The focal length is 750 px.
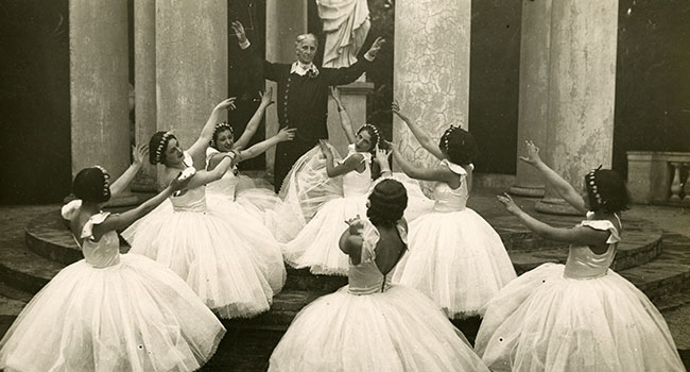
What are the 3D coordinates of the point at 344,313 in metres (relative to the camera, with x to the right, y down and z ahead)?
(0.00, 0.74, 4.39)

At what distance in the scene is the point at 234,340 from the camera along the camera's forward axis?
19.5ft

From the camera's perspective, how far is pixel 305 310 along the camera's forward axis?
461 cm

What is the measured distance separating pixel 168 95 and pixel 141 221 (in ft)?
5.57

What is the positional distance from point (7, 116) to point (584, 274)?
11.5m

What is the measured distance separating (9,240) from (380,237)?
265 inches

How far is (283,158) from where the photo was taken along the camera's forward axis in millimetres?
8688

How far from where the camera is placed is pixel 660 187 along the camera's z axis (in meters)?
13.9

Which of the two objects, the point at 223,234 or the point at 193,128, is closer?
the point at 223,234

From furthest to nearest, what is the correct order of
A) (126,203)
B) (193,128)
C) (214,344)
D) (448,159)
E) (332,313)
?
(126,203)
(193,128)
(448,159)
(214,344)
(332,313)

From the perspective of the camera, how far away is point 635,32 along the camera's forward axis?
48.2 ft

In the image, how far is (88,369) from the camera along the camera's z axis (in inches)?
186

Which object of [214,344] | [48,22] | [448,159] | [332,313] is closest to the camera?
[332,313]

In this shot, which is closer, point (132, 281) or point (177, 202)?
point (132, 281)

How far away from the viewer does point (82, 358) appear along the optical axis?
470 centimetres

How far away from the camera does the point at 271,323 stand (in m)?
6.18

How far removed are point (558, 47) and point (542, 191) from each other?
10.2 feet

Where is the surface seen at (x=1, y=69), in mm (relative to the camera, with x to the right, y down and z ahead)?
(-6048, -2047, 13258)

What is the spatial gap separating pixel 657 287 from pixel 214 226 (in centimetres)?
430

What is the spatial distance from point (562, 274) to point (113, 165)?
694 cm

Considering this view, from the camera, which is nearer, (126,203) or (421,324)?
(421,324)

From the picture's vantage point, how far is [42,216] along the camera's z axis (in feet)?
32.8

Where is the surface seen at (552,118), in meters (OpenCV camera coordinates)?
(2.54, -0.82, 9.20)
